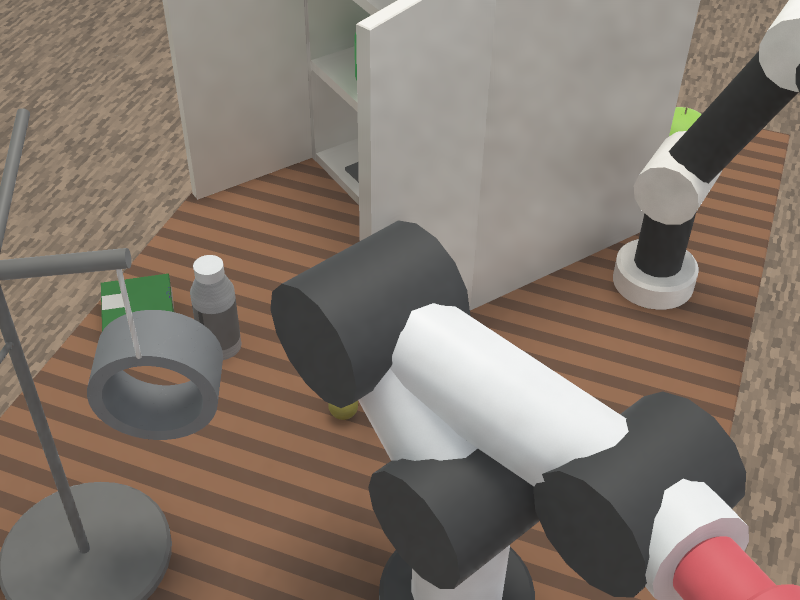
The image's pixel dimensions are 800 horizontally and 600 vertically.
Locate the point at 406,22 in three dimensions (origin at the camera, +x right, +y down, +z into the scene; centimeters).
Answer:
(0.5, -21.7, 82.4)

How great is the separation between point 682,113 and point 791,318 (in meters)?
1.156

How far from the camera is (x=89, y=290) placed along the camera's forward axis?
7.795 feet

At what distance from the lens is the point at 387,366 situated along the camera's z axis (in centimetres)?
74.5

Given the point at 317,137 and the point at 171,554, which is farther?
the point at 317,137

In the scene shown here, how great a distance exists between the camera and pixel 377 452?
1.042m

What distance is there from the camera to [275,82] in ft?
4.193

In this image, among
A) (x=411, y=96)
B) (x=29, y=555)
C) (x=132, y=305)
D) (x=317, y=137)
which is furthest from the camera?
(x=317, y=137)

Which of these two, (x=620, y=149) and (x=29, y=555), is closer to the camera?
(x=29, y=555)

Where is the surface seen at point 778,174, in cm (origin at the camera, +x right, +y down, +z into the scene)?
(49.4, -16.4, 137.8)

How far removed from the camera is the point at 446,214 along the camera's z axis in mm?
1025

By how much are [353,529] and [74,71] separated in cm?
239.8

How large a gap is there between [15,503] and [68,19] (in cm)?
256.5

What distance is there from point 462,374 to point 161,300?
1.699 ft

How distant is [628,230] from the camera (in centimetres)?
127.3

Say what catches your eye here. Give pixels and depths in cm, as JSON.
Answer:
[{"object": "bottle", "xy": [216, 303], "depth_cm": 107.2}]

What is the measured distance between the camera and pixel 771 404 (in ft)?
7.089

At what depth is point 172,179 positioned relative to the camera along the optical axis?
267.2 centimetres
